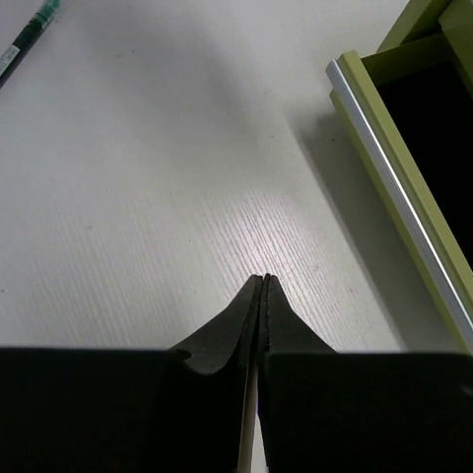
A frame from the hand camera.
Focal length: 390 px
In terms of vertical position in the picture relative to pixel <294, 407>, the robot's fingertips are further up.
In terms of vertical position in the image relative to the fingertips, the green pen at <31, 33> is further up.
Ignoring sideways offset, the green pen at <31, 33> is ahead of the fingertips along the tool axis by 22.7cm.
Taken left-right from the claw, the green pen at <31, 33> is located 18.7cm to the left.
